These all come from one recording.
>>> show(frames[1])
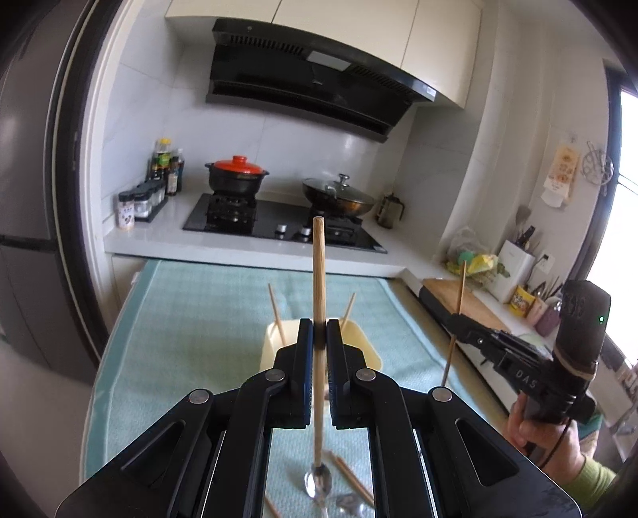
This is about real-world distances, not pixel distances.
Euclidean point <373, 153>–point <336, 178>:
0.251 meters
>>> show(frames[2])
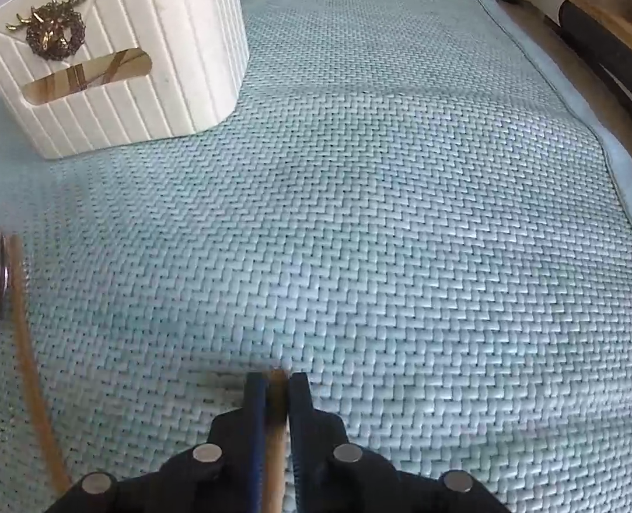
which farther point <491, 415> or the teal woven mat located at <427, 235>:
the teal woven mat located at <427, 235>
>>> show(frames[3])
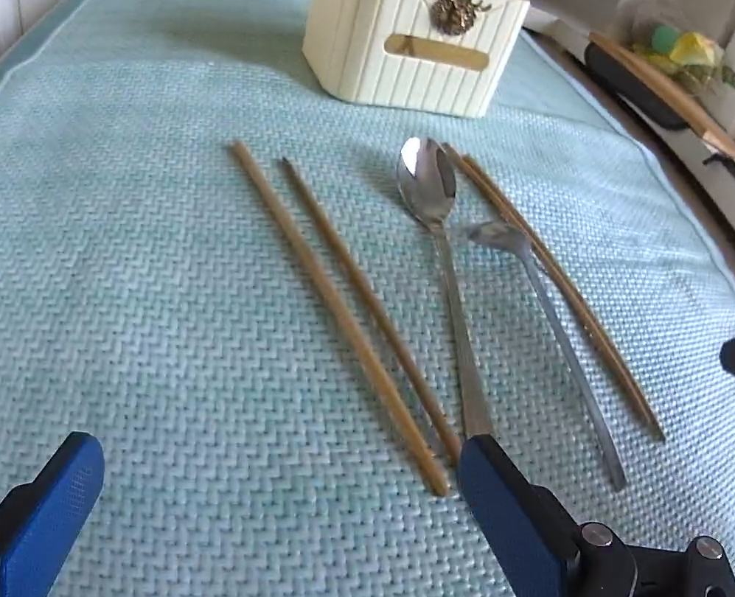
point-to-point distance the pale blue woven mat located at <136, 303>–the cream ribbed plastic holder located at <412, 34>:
0.276 meters
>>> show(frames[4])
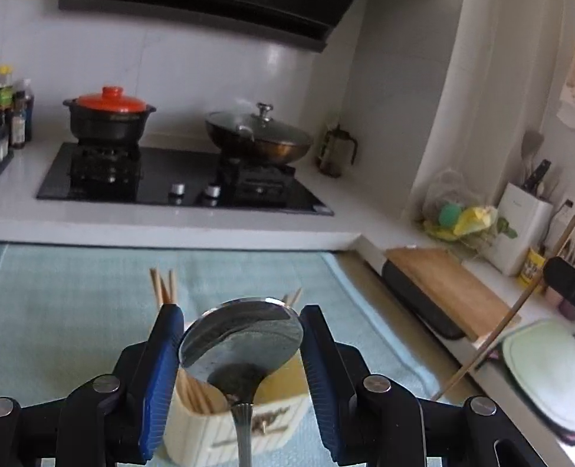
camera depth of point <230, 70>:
1.146 meters
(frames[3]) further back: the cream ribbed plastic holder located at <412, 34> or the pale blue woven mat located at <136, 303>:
the cream ribbed plastic holder
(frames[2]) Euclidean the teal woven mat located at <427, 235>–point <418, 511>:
0.122 meters
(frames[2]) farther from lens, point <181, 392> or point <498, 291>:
point <498, 291>
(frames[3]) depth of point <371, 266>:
0.236 meters
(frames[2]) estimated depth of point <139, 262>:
0.152 meters
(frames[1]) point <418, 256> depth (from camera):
1.015 meters
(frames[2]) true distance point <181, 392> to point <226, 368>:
0.020 meters
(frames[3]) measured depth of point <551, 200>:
0.334 meters
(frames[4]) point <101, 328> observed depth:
0.491 meters
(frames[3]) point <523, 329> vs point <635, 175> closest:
point <523, 329>
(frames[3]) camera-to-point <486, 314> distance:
0.239 meters
